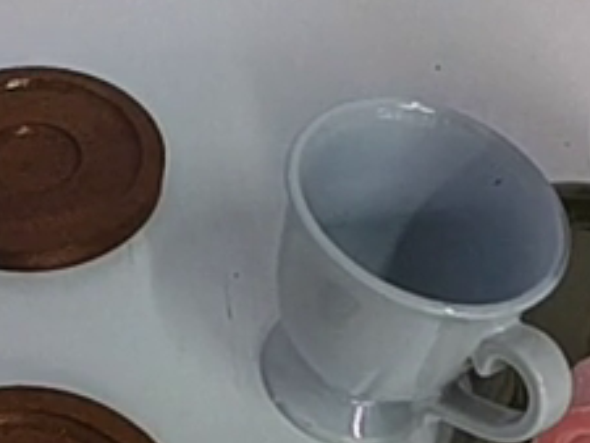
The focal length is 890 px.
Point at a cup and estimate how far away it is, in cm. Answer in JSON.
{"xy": [426, 231], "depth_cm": 30.4}
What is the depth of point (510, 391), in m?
0.268
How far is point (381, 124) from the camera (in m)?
0.279
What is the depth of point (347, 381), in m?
0.277
